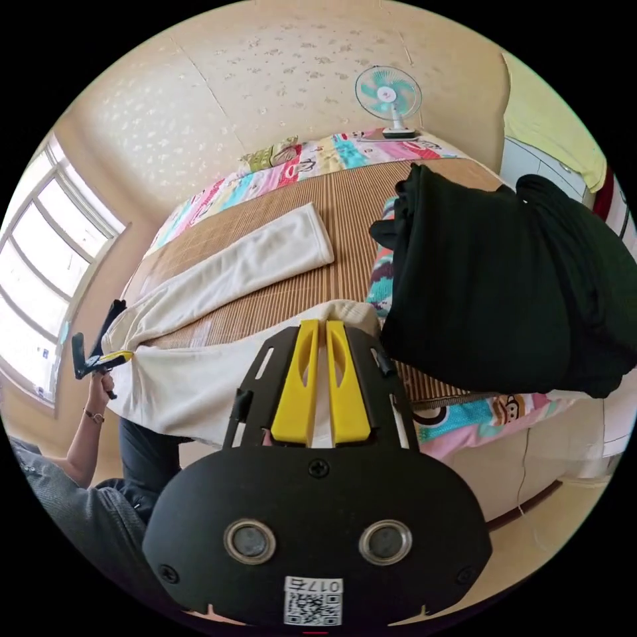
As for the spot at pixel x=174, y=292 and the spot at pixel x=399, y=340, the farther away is the spot at pixel x=174, y=292.
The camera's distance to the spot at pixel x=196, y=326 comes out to 17.5 inches.
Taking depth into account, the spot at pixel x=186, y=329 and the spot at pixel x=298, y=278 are 14.1 inches apart.
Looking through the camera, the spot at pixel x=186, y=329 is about 17.9 inches away.
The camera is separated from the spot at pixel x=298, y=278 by 16.1 inches.
